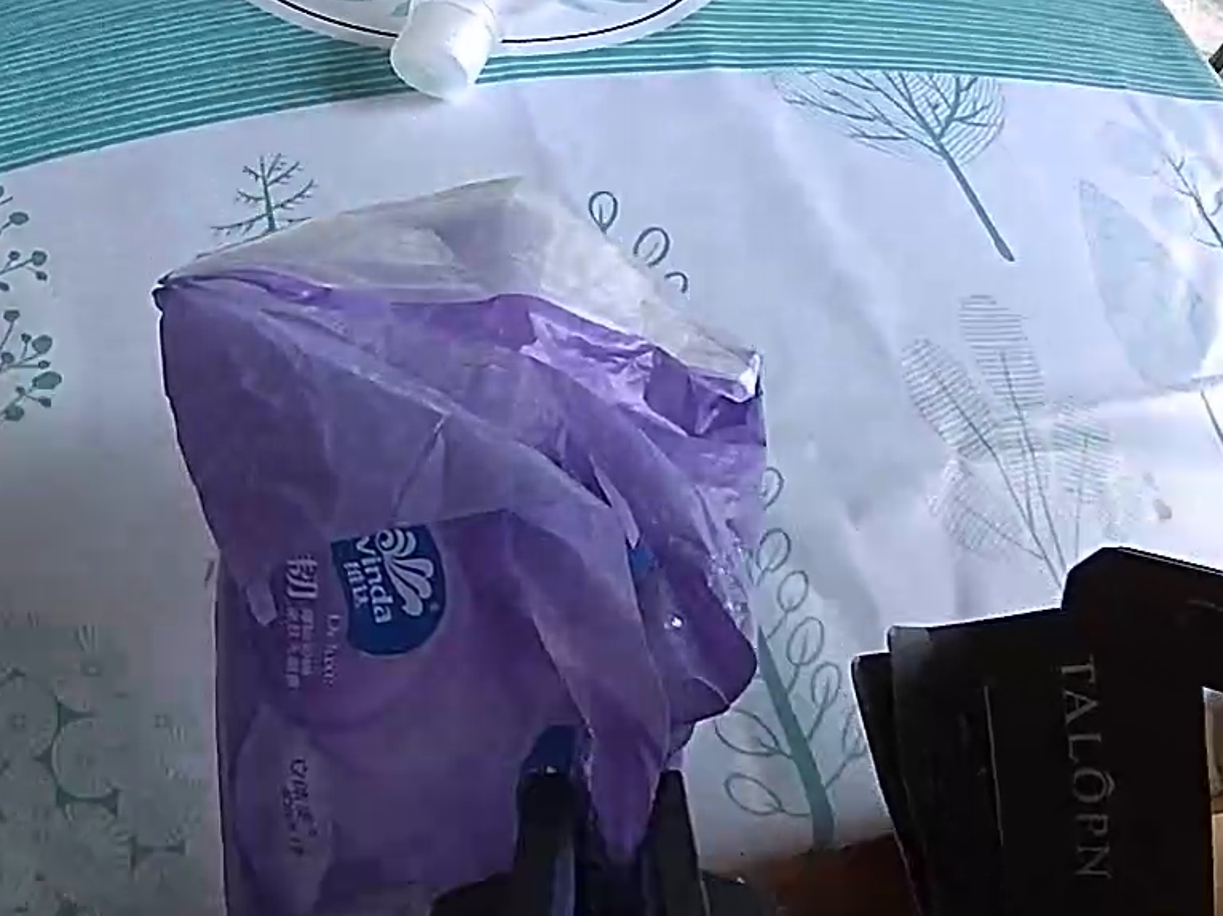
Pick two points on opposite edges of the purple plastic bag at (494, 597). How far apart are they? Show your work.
True span: about 6.9 cm
Endpoints: (214, 628), (749, 569)
Span in the image = sqrt((749 - 214)^2 + (628 - 569)^2) = 538 px
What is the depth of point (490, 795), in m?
0.116
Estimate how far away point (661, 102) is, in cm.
27.7
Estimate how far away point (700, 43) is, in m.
0.290
